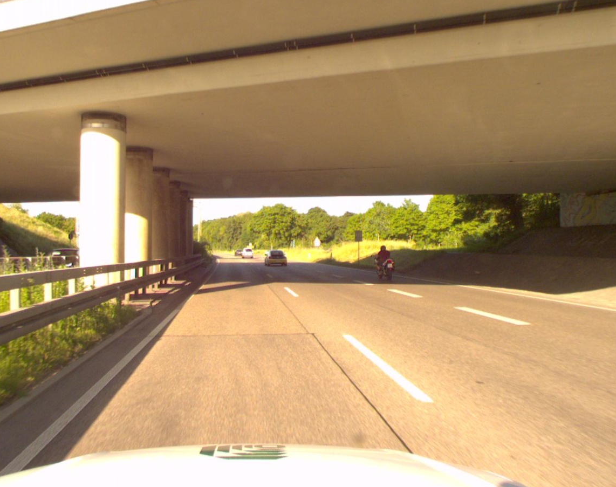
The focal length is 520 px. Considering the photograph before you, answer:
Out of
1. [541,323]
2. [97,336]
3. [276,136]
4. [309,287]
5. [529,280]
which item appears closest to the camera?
[97,336]

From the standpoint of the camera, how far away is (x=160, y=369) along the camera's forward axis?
264 inches

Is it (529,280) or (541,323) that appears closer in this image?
(541,323)

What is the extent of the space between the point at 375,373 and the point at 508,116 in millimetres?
10958

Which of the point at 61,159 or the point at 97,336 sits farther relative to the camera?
the point at 61,159

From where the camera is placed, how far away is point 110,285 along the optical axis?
11.5m

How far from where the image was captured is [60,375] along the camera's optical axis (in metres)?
5.98

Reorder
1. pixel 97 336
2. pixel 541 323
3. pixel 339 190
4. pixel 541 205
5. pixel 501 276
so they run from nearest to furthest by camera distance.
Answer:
pixel 97 336
pixel 541 323
pixel 501 276
pixel 339 190
pixel 541 205

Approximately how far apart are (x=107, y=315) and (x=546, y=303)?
11.3 meters

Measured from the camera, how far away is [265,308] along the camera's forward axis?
552 inches

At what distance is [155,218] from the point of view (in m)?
24.5

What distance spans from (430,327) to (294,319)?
2.89m

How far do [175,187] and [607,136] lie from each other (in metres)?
20.9

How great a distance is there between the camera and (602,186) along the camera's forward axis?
31731 mm

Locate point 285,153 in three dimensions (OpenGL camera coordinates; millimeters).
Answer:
(-1067, 3510, -20785)

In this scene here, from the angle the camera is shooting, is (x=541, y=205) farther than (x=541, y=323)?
Yes

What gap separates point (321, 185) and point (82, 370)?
1009 inches

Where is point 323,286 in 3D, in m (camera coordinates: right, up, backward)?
(0.46, -1.76, -22.17)

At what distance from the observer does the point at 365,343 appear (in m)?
8.67

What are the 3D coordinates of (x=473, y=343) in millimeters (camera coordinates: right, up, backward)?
(2560, -1573, -8826)

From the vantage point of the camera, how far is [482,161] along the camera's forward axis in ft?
75.1

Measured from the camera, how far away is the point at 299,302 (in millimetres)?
15534

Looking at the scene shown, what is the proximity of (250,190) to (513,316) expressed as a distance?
2443 centimetres
